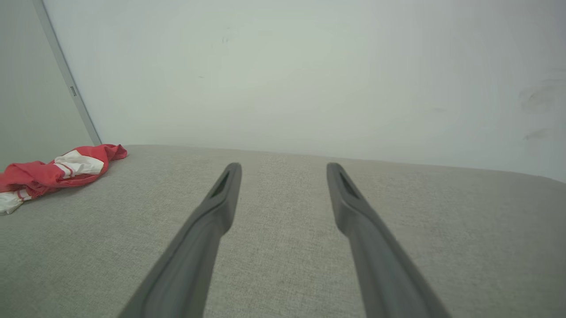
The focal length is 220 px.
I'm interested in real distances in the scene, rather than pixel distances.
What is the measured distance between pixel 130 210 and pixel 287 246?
25.0 centimetres

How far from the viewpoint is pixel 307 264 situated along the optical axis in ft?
0.736

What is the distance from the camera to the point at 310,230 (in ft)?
0.871

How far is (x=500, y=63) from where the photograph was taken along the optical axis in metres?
0.429

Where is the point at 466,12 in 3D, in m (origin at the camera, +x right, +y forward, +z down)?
(0.374, 0.413, -0.294)

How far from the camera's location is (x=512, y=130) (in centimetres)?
47.0

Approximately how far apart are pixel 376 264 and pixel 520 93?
0.640 metres

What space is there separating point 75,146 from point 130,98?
0.340m

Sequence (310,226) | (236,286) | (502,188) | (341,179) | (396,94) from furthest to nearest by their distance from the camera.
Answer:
(396,94), (502,188), (310,226), (236,286), (341,179)

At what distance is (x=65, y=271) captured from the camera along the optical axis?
236mm

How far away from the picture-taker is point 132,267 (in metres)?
0.235

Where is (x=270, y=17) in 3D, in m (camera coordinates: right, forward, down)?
(-0.028, 0.525, -0.346)

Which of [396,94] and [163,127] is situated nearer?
[396,94]

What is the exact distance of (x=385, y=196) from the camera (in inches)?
12.51

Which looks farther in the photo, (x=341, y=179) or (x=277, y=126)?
(x=277, y=126)

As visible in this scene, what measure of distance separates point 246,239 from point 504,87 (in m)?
0.611

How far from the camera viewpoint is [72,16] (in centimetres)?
69.3

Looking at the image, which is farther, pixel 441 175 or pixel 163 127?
pixel 163 127

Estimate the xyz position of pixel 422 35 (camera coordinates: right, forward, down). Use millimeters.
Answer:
(303, 452, -263)

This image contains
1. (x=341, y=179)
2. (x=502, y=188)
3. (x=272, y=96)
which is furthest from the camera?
(x=272, y=96)

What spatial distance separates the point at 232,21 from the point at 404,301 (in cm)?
65.8

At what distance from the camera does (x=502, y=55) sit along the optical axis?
0.423m

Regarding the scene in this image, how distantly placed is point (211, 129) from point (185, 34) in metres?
0.284
